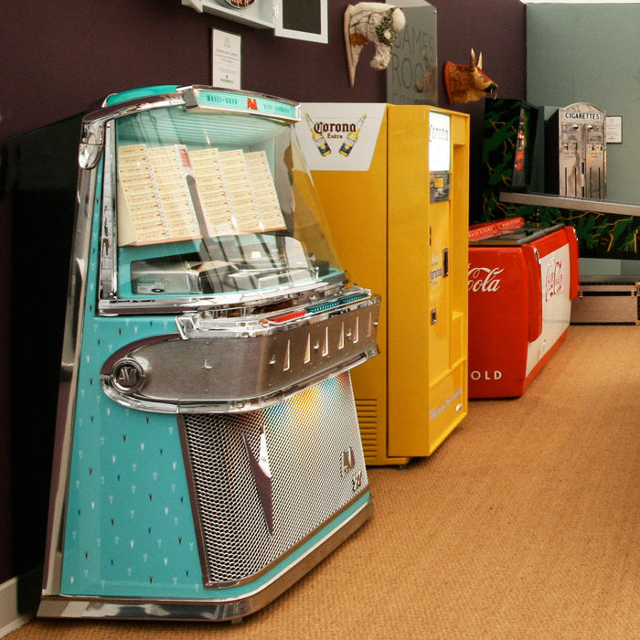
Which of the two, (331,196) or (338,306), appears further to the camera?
(331,196)

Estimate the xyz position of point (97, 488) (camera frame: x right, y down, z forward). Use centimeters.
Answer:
(-59, 44, 259)

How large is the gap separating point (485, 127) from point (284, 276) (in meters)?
4.96

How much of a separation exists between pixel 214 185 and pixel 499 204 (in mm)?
5026

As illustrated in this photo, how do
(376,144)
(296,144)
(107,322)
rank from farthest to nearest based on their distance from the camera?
(376,144) > (296,144) > (107,322)

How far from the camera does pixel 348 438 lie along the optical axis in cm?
322

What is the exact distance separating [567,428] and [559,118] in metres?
4.18

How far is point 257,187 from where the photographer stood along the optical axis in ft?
9.56

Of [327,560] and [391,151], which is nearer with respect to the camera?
[327,560]

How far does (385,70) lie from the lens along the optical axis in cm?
545

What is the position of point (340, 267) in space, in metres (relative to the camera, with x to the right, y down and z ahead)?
(0.07, -0.17, 3.15)

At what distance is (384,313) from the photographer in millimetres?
4000

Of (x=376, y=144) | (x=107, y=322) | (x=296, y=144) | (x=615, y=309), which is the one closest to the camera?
(x=107, y=322)

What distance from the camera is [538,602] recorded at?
2732 millimetres

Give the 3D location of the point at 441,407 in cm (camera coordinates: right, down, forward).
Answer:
(53, 38, 429)

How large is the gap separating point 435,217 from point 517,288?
3.94ft

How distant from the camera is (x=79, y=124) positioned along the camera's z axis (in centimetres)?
253

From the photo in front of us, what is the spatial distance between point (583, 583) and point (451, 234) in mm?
1936

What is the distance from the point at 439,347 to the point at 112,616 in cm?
209

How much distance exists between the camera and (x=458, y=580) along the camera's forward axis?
2908 millimetres

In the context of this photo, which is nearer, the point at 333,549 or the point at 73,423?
the point at 73,423

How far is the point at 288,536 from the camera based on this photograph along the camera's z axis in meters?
2.78

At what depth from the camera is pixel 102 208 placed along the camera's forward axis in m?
2.50
